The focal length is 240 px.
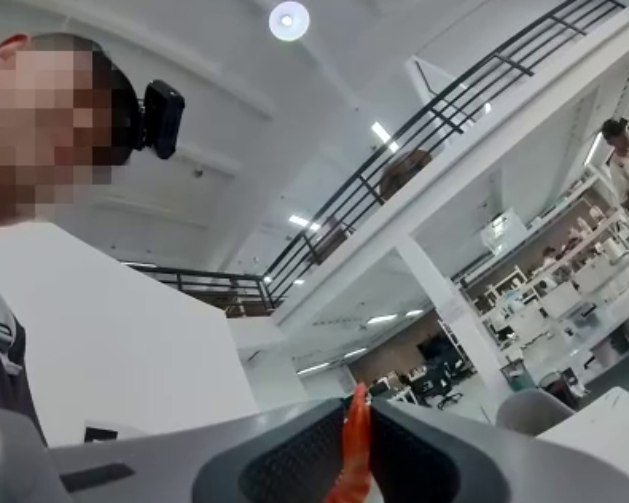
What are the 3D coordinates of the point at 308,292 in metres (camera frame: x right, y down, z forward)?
(-0.100, 0.574, 3.415)

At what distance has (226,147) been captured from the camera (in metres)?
4.580

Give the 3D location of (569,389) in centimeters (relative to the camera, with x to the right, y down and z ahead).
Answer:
(202.9, 106.9, 106.8)

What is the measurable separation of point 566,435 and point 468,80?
4007 mm

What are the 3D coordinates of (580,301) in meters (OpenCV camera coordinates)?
(2.298, 0.359, 1.295)

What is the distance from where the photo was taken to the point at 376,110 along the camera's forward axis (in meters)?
4.615

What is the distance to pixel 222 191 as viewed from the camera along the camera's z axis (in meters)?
5.279

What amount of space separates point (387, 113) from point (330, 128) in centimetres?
125.8

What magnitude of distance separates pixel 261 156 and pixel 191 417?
4.849 meters

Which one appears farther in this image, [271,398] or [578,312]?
[271,398]

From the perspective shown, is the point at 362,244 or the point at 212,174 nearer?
the point at 362,244

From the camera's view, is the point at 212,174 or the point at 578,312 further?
the point at 212,174

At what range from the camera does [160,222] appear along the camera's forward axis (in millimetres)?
5244

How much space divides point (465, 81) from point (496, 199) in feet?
6.101

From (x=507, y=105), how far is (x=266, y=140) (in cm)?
409.2

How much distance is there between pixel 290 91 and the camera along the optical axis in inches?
161.52

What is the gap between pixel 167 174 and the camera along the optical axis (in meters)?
4.552

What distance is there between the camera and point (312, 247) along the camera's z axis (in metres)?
3.831

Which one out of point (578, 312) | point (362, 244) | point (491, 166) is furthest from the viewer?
point (362, 244)

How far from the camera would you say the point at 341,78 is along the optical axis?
4.082 metres

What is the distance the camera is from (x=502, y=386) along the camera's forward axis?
1579 millimetres

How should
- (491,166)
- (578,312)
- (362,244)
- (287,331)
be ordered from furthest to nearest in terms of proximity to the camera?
(287,331), (362,244), (491,166), (578,312)

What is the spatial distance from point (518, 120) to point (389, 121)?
3334 millimetres
